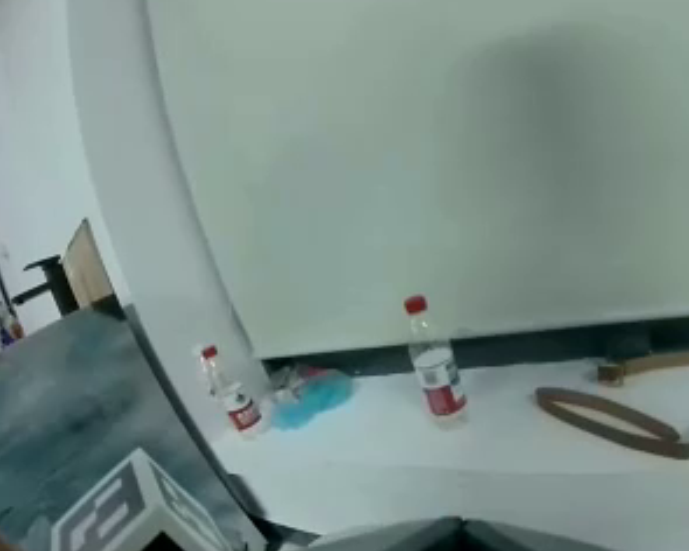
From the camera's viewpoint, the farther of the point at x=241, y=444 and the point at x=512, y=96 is the point at x=241, y=444.
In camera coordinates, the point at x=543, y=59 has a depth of 41.4 centimeters.
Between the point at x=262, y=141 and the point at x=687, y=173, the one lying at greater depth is the point at x=262, y=141.
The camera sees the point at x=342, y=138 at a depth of 63.8 centimeters.
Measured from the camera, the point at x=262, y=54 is 69.4 centimeters away.
